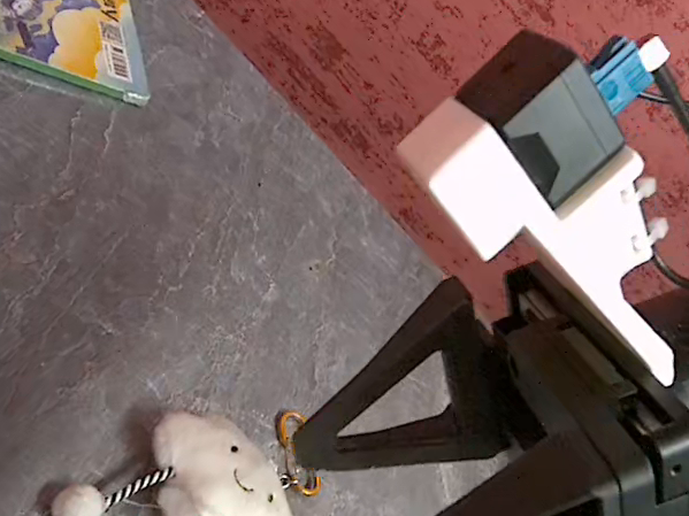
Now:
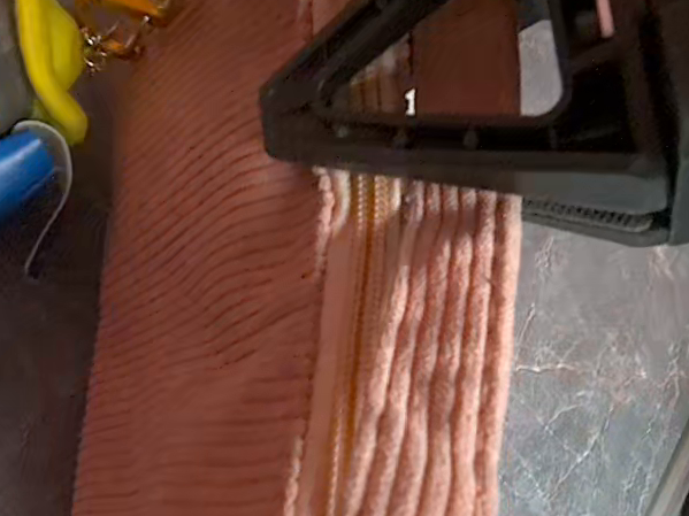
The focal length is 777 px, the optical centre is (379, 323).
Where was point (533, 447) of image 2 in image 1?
out of view
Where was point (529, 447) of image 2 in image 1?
out of view
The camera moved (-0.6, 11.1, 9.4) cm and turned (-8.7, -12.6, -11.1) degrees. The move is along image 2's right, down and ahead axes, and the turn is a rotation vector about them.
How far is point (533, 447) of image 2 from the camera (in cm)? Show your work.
Same point in image 1: out of view, so can't triangulate
Depth by eye ≈ 35.6 cm
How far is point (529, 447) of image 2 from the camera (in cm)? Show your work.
Same point in image 1: out of view, so can't triangulate
Depth by eye ≈ 35.5 cm
